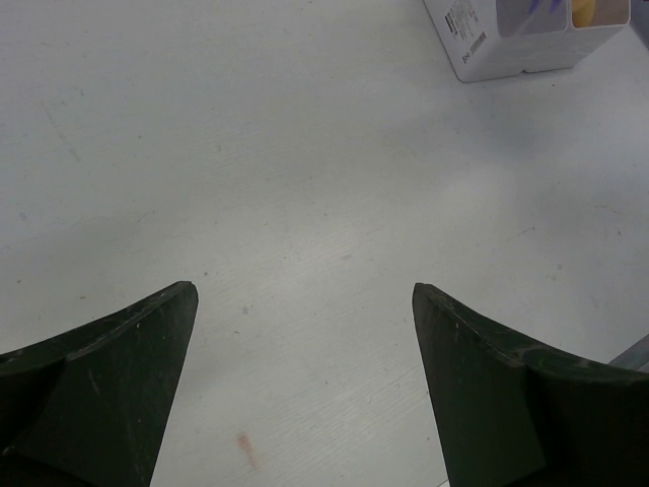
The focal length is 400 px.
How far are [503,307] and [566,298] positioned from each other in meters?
0.078

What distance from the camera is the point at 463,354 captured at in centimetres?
9.9

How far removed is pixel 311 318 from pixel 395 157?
186 millimetres

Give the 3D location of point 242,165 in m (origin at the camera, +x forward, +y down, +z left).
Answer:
(0.369, -0.075, 0.068)

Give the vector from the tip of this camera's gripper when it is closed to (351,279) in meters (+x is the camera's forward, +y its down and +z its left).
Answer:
(0.214, 0.012, -0.037)

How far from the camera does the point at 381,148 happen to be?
408 mm

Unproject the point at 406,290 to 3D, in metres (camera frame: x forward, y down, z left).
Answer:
(0.372, 0.040, -0.083)

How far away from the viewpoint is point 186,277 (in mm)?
331

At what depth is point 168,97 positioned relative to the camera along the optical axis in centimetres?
37.0

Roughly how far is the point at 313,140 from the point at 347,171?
0.045m

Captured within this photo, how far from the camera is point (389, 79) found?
43.4 centimetres

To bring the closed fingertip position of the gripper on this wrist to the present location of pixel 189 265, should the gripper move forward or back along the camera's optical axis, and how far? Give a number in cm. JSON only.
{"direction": "forward", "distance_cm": 18.5}

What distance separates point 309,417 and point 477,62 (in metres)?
0.396

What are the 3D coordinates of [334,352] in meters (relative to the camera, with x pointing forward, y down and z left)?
(0.342, 0.090, -0.015)

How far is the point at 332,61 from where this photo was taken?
0.423 metres

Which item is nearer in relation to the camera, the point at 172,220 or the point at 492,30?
the point at 172,220

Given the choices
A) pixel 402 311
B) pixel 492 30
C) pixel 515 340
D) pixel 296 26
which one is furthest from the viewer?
pixel 296 26

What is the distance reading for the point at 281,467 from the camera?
0.310 m

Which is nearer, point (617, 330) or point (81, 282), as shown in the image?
point (81, 282)

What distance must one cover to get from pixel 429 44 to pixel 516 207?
214 millimetres

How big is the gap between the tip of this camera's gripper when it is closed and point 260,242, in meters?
0.209

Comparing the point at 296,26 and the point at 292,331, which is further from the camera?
the point at 296,26

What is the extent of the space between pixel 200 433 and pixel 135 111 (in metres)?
0.283

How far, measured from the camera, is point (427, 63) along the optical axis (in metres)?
0.453

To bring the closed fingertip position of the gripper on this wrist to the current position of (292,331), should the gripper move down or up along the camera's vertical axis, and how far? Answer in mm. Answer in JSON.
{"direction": "down", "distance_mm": 55}

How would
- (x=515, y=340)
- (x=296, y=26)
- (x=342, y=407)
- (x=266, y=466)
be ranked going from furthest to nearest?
1. (x=296, y=26)
2. (x=342, y=407)
3. (x=266, y=466)
4. (x=515, y=340)

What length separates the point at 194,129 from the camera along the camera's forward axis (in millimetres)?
367
